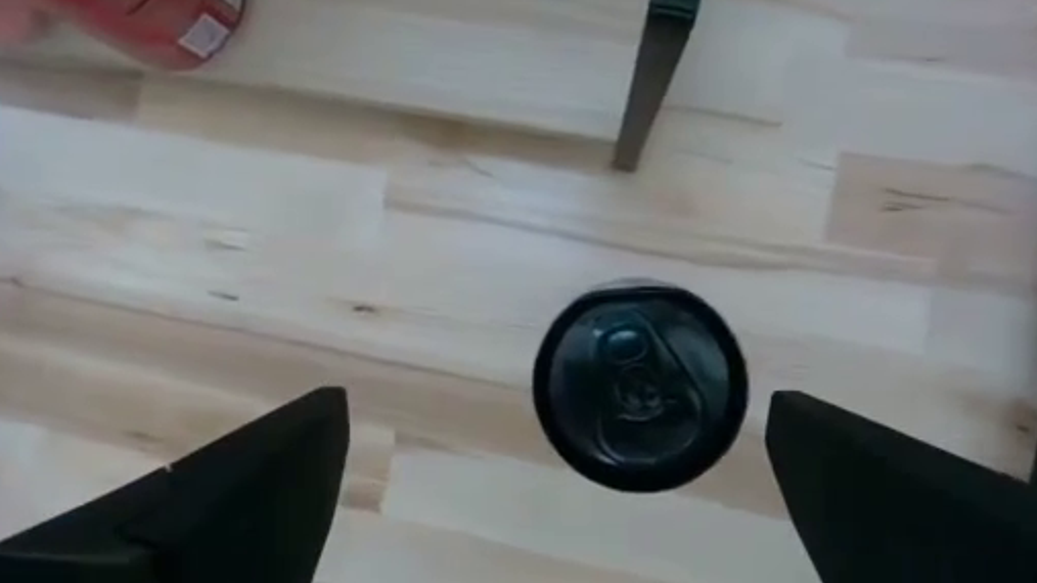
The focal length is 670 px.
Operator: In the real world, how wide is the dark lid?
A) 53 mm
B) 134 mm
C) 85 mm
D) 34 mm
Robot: A) 53 mm
